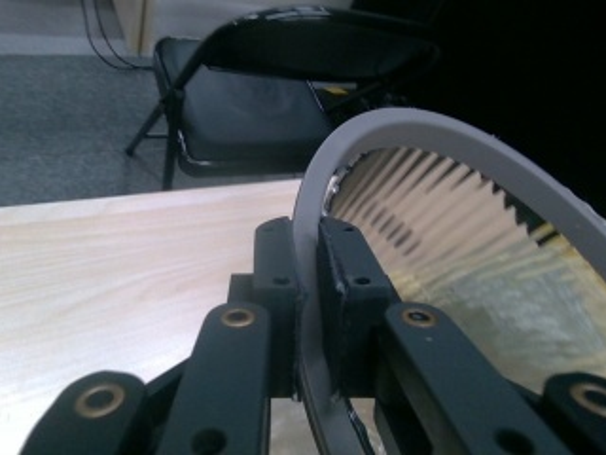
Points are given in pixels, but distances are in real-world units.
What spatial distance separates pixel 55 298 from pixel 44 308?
0.011 m

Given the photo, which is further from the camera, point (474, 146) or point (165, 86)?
point (165, 86)

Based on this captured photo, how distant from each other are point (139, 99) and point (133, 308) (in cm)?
117.7

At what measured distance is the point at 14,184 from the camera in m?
1.011

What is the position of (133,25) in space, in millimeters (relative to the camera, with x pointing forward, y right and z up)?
(1417, -608, 724)

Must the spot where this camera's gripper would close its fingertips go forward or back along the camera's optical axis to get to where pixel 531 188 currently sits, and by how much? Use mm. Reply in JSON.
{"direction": "forward", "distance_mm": 92}

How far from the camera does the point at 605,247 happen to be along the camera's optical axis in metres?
0.195

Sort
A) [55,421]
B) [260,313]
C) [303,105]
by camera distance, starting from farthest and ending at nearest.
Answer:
[303,105]
[260,313]
[55,421]

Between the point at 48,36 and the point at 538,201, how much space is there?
63.87 inches

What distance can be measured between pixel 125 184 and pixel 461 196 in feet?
3.641

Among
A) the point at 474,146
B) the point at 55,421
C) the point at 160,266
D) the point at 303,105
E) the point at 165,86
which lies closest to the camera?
the point at 55,421

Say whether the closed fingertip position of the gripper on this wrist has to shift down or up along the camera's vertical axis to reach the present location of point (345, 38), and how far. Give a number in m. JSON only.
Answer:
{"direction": "up", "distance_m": 0.301}

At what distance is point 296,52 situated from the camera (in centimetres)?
65.3

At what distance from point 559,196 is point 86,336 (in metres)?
0.341

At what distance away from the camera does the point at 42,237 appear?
0.351 m

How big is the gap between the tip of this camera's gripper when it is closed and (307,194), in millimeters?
25

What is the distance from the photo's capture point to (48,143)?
111.6cm

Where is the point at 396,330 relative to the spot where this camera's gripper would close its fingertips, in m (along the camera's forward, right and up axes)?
(-0.043, 0.016, -0.010)

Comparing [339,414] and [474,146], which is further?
[474,146]

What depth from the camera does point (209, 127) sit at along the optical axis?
827 mm

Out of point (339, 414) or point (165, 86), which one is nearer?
point (339, 414)

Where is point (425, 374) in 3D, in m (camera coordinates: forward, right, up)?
(0.060, 0.017, -0.021)

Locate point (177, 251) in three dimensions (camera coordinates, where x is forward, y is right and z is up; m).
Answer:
(0.401, -0.126, -0.024)

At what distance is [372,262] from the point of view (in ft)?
0.288

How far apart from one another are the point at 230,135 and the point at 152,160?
0.499 metres

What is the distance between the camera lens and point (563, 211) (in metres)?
0.202

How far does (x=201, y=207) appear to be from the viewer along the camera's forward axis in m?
0.440
